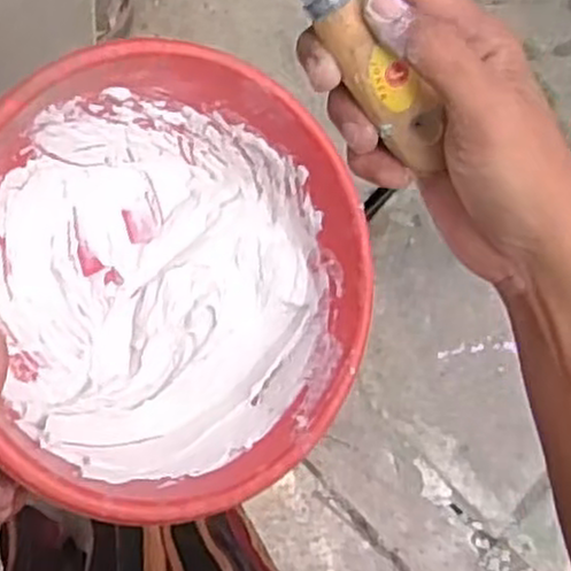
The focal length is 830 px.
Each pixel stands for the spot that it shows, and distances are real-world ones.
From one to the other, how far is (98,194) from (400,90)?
0.274 m

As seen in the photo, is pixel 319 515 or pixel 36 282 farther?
pixel 319 515

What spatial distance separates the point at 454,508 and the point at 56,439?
1.115 m

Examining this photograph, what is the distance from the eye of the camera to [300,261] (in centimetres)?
54.1

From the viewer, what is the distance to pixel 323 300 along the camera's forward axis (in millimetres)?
530

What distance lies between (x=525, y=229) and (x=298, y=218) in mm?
267

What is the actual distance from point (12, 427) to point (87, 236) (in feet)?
0.415

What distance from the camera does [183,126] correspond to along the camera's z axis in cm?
52.1

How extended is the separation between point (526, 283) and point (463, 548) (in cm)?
125.8

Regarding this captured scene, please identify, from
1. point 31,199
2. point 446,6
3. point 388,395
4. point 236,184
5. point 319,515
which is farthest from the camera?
point 388,395

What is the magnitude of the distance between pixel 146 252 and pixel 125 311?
41 mm

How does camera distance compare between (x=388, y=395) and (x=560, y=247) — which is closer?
(x=560, y=247)

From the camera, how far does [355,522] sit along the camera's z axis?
4.585 ft

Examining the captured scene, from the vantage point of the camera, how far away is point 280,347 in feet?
1.762

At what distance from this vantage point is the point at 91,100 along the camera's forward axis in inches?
18.67

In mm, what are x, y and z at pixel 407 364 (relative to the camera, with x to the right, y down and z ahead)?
(207, 133, 1434)

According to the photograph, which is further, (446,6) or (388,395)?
(388,395)

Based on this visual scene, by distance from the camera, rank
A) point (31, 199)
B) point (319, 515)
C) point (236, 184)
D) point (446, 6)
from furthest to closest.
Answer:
point (319, 515) > point (236, 184) > point (31, 199) > point (446, 6)

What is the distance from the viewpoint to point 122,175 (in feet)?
1.717

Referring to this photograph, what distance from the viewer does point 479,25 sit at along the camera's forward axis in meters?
0.284

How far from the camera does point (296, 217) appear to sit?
0.538 metres

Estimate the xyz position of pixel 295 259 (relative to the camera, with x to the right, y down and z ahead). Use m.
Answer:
(0.007, -0.018, 0.541)

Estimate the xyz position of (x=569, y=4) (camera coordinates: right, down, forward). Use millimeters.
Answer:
(549, -546, 1583)
